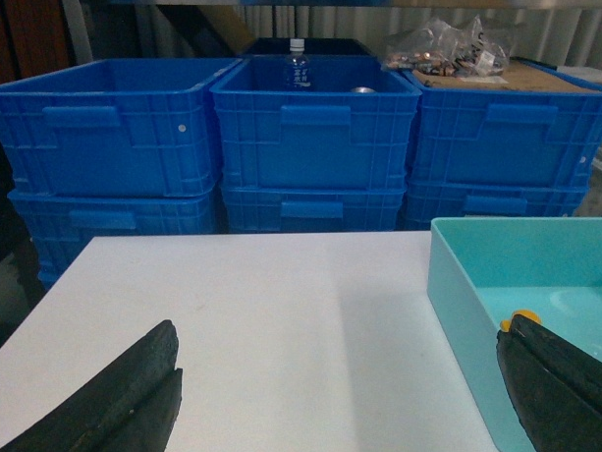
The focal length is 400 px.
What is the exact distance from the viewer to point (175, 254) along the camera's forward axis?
1.925 ft

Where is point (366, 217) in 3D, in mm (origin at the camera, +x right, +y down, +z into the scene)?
(113, -14, 683)

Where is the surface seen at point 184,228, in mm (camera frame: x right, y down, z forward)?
(-186, 4, 640)

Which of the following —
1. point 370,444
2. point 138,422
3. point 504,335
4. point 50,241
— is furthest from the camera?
point 50,241

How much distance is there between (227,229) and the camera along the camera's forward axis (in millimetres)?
743

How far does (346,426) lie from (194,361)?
6.59 inches

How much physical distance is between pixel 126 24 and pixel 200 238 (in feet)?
2.745

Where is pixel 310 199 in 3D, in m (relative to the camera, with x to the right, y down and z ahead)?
(0.017, -0.043, 0.665)

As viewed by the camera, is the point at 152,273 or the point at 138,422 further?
the point at 152,273

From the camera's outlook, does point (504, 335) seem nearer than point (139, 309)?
Yes

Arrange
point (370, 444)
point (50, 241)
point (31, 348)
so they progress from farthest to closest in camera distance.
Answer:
point (50, 241)
point (31, 348)
point (370, 444)

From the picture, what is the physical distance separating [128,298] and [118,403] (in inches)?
18.48

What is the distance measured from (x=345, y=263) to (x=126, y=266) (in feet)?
1.009

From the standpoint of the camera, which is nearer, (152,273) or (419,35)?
(152,273)

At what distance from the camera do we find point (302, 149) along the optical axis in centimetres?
62.7

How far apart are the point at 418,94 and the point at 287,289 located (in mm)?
345

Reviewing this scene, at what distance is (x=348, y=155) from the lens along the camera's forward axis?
2.073 ft

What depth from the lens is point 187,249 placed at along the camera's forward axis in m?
0.597

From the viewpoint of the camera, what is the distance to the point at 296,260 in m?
0.568

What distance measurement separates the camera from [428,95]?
0.625m

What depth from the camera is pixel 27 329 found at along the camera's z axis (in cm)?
45.5

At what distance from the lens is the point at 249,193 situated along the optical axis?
66.3 cm
